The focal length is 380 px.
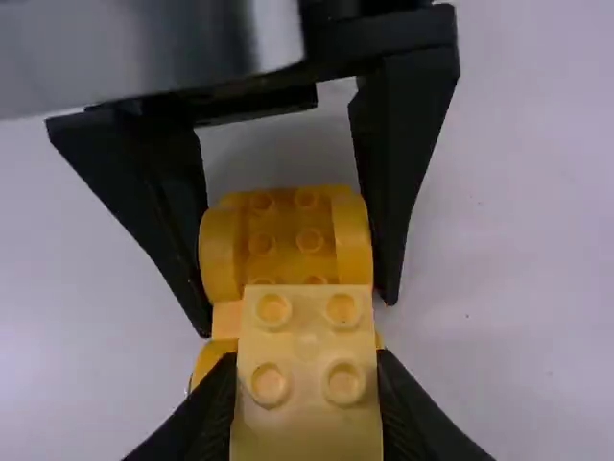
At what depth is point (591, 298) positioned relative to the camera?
13.5cm

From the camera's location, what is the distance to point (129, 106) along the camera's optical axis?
91mm

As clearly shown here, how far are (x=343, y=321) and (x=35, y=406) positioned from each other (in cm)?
12.1

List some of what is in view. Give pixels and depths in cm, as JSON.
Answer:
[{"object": "pale yellow block", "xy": [307, 340], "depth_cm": 8.8}]

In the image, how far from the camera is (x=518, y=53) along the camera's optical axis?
185 mm

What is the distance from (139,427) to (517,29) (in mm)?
247

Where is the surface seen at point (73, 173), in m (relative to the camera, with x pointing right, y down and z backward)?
(-0.110, -0.029, -0.175)

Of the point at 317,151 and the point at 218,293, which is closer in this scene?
the point at 218,293

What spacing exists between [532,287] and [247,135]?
0.444ft

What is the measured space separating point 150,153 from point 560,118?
173 millimetres

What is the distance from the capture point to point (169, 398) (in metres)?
0.131

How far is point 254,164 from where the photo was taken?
0.557 ft

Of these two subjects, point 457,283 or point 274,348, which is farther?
point 457,283

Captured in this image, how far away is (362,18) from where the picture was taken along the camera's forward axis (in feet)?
0.278

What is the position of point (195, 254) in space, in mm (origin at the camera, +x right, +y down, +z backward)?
(-35, 6, -116)

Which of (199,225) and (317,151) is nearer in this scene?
(199,225)

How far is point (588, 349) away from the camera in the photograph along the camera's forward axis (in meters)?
0.128

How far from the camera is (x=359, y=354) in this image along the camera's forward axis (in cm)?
8.6
